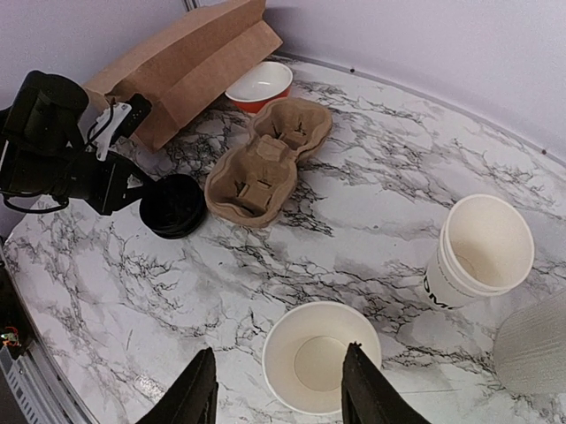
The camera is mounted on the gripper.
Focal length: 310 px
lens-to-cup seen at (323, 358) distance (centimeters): 30
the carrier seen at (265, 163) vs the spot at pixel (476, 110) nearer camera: carrier seen at (265, 163)
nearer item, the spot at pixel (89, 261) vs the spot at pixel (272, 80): spot at pixel (89, 261)
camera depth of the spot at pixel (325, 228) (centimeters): 38
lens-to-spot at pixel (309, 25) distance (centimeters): 54
